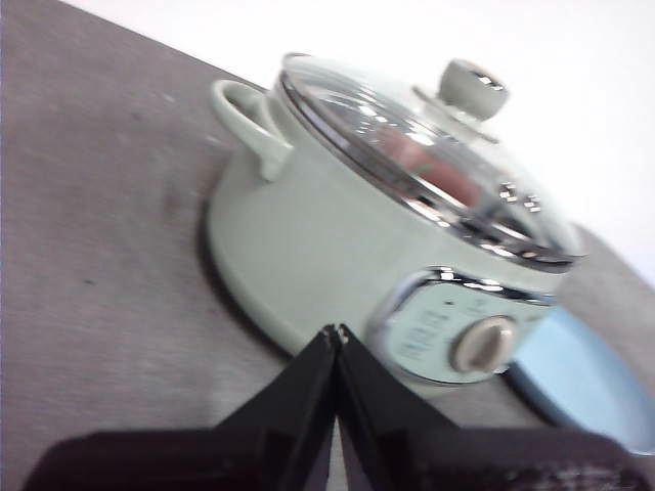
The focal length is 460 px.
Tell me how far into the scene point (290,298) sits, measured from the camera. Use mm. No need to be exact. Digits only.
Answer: 267
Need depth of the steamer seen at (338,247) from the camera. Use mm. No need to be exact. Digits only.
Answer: 247
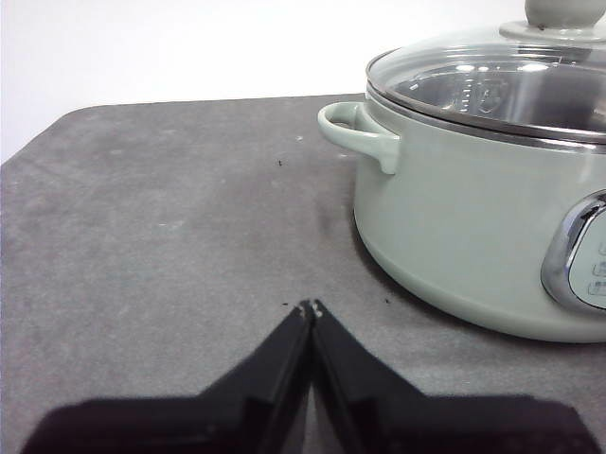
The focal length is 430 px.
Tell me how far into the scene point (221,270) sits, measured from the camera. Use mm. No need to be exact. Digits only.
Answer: 344
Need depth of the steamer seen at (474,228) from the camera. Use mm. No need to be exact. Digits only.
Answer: 236
